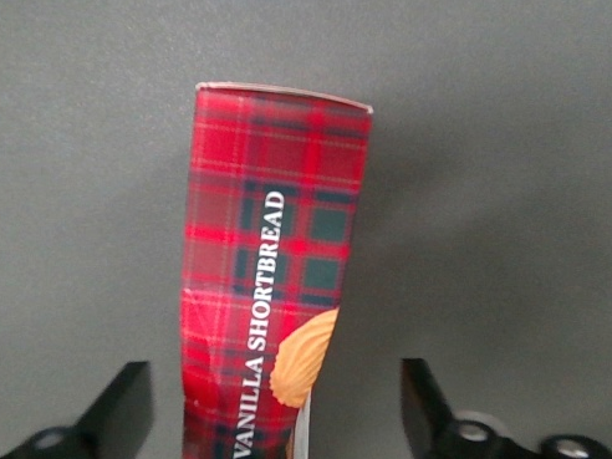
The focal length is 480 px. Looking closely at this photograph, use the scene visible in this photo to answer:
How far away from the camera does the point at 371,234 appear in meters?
0.223

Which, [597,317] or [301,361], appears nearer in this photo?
[301,361]

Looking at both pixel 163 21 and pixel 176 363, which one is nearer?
pixel 163 21

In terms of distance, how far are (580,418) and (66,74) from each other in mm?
297

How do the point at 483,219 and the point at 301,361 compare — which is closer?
the point at 301,361

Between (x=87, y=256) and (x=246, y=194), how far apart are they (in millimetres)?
144

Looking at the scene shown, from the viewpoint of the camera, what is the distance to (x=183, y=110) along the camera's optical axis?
20.9 centimetres

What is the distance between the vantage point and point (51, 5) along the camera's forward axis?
0.198 m

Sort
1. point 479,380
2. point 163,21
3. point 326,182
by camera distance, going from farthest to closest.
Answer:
point 479,380, point 163,21, point 326,182

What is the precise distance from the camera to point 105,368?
0.240 m

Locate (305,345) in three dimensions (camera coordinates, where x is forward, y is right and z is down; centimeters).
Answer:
(12.4, 0.0, 2.9)

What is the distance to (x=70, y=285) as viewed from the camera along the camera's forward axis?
22.9cm

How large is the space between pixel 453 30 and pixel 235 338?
159mm

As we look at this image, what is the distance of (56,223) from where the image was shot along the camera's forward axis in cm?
22.2

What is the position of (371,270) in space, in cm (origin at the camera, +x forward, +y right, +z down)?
(22.7, 3.1, 1.9)

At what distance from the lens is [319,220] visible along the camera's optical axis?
0.116m

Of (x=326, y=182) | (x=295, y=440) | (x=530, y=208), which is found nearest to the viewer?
(x=326, y=182)

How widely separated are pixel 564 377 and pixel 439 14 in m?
0.185

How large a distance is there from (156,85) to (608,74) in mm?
196

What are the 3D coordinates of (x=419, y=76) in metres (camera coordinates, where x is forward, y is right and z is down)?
(0.206, 0.049, -0.066)

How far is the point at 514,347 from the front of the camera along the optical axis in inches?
9.36

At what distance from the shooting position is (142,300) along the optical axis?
0.231 meters

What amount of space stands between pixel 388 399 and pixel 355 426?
2.2 centimetres
